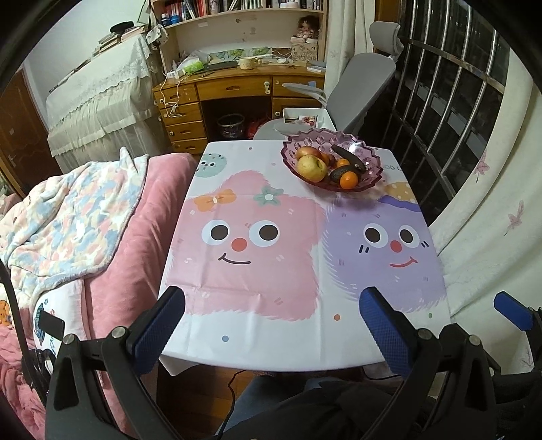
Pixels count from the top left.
Find the distance between the purple scalloped bowl at column 371, row 154 and the camera. I need it in inches.
Answer:
20.3 inches
Which lies at the greater depth: the grey chair at column 359, row 95 or the avocado at column 339, row 171?
Answer:
the grey chair
If you measured from the camera, would the yellow apple at column 312, row 168 or the dark long fruit at column 349, row 157 be closer?
Answer:
the yellow apple
Which lies at a shorter distance from the camera: the surface at column 174, row 155 or the surface at column 202, row 149?
Answer:
the surface at column 174, row 155
Depth estimate for the surface at column 378, row 141, please. I need it in inches.
Answer:
37.8 inches
